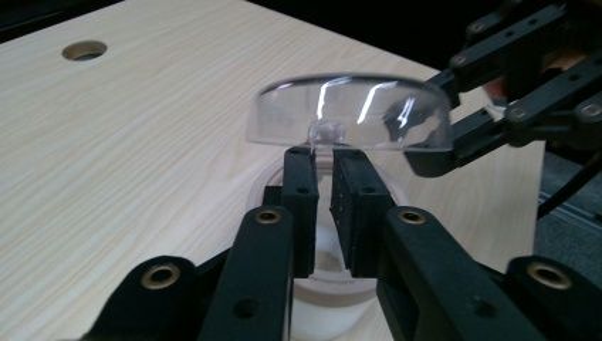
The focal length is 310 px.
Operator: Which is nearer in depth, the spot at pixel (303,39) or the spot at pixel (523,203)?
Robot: The spot at pixel (523,203) is the nearer one.
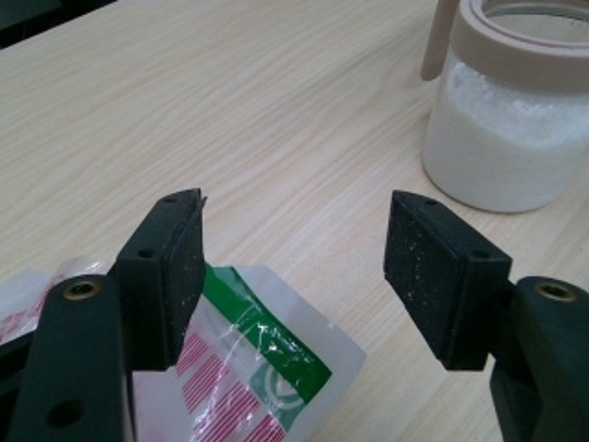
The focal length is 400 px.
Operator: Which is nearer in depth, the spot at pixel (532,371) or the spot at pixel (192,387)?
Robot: The spot at pixel (532,371) is the nearer one.
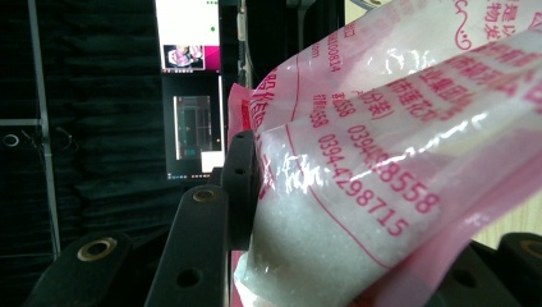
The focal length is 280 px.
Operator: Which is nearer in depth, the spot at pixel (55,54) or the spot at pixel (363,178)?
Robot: The spot at pixel (363,178) is the nearer one.
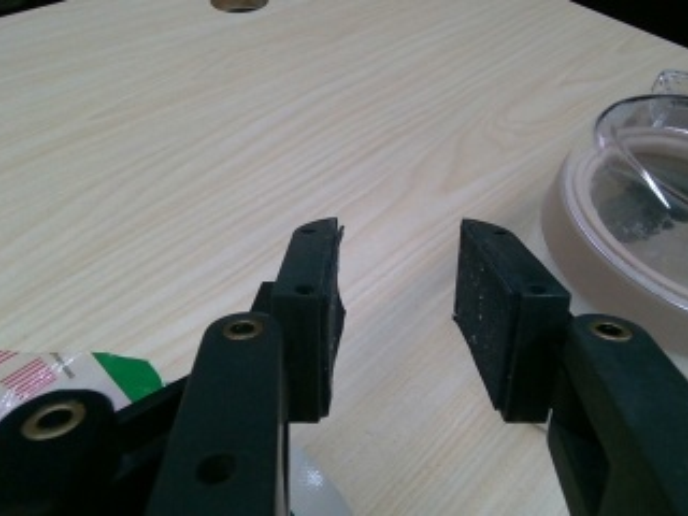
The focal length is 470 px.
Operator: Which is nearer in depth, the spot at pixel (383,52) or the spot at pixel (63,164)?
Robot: The spot at pixel (63,164) is the nearer one.
